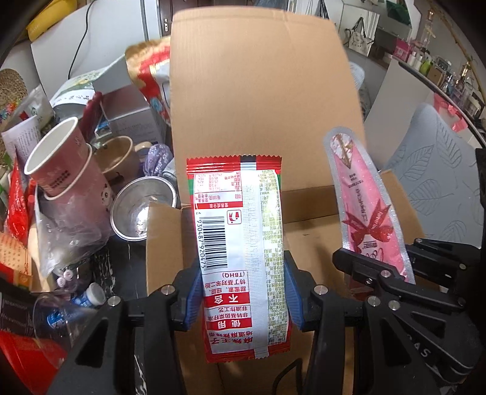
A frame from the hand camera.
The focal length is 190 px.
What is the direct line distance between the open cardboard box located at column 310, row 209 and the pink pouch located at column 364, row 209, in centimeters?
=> 12.8 cm.
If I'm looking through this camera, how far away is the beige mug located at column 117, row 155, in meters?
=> 0.259 m.
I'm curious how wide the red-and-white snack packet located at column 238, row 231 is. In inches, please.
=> 1.8 in.
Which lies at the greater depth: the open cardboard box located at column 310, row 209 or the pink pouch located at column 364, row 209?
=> The open cardboard box.
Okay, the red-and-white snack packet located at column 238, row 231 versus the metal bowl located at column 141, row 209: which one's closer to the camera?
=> The red-and-white snack packet.
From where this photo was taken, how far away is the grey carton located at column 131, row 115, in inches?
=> 9.7 in.
